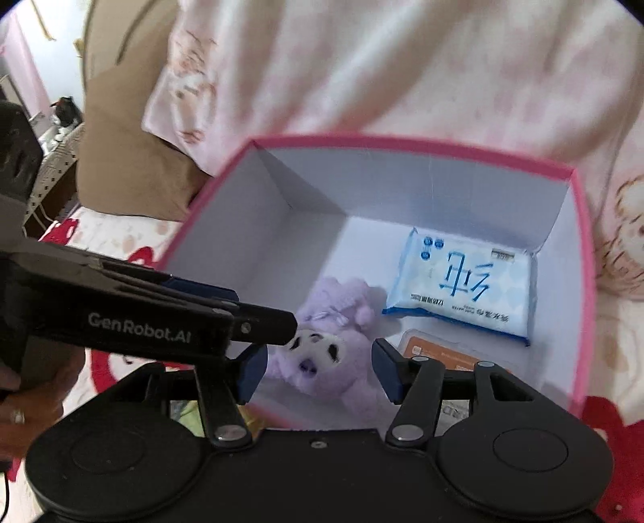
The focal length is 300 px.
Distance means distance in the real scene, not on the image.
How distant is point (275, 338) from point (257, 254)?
0.640ft

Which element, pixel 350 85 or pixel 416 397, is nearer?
pixel 416 397

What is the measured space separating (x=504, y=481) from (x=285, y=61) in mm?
301

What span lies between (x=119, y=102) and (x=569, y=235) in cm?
62.5

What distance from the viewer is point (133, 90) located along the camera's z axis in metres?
0.346

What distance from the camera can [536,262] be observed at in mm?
217

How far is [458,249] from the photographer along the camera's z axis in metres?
0.237

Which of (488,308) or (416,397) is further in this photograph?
(488,308)

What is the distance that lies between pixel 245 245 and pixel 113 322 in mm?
236

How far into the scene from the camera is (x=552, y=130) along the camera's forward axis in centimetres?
14.5

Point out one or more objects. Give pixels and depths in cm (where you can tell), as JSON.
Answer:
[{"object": "brown pillow", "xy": [133, 169], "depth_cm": 41.0}, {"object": "blue-and-white tissue pack", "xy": [462, 290], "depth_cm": 22.3}, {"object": "plush toy", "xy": [322, 354], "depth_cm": 21.2}, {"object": "orange card pack", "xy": [435, 352]}, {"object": "box", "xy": [402, 143], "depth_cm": 20.4}]

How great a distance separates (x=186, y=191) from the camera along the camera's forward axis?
0.349m

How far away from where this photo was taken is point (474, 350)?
0.203m

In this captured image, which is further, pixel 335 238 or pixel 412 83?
pixel 335 238

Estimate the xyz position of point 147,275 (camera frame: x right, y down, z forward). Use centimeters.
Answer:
(-10.1, -0.2, 15.9)

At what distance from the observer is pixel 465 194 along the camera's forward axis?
0.215m

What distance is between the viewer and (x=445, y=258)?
238 millimetres

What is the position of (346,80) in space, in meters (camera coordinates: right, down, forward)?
(0.024, -0.165, 0.211)
